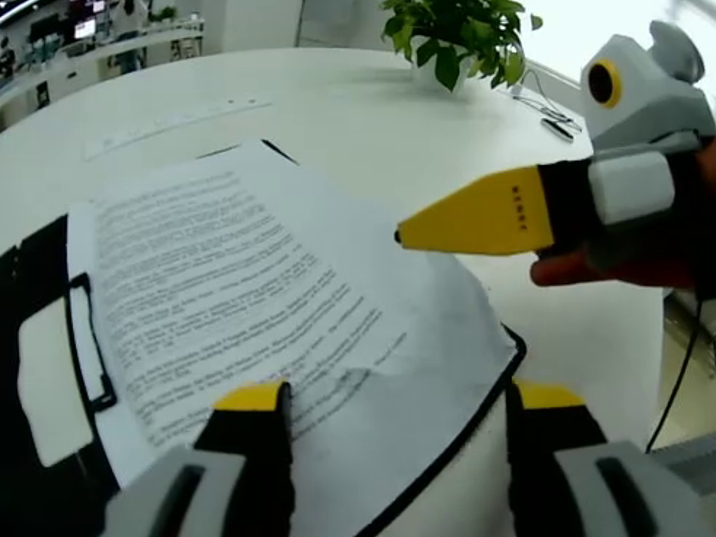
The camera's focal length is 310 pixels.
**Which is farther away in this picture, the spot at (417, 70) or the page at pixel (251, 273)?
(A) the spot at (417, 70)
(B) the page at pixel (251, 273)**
(A) the spot at (417, 70)

